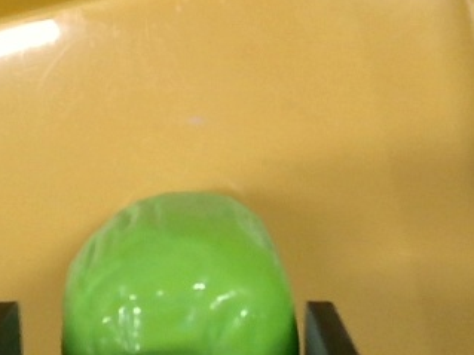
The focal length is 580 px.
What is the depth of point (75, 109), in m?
0.203
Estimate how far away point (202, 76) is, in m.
0.203
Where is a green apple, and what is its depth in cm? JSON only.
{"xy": [177, 349], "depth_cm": 12.9}
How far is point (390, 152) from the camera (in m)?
0.202
